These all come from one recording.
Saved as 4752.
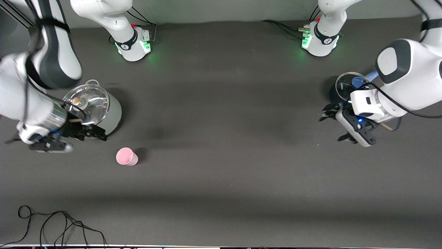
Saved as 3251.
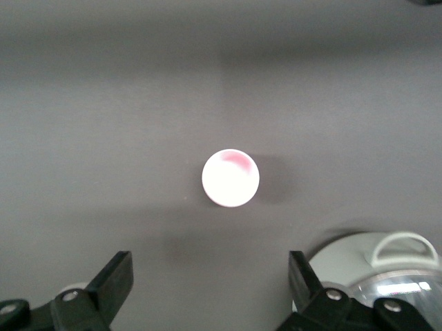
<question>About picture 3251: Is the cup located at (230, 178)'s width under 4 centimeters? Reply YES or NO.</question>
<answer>NO.</answer>
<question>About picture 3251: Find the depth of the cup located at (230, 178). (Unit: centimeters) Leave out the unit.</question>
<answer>41.0</answer>
